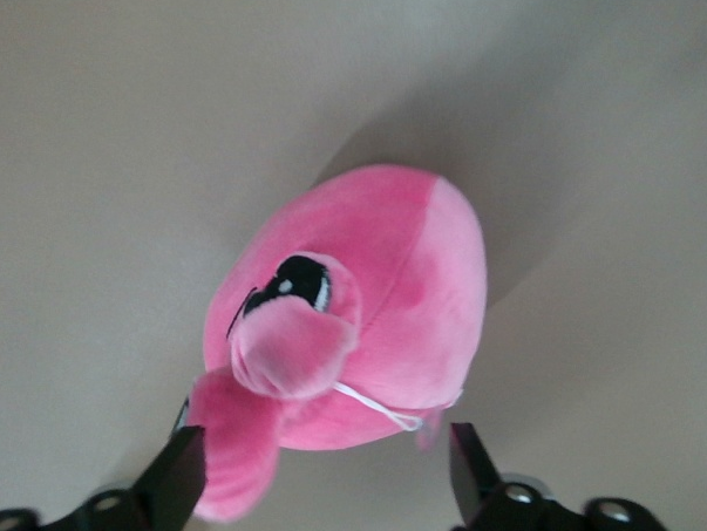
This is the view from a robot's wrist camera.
Operator: What depth would a depth sensor at the camera report for the point at x=476, y=273? Round it.
Robot: 9 in.
Operator: camera to the pink toy seen at x=366, y=304 distance pls
Round it.
Robot: 7 in.
Operator: How far is the pink toy seen at x=366, y=304 away from the point at x=467, y=314? Round it.
Robot: 2 in.
Operator: camera to the point at x=355, y=246 distance pls
Round it.
Robot: 8 in.
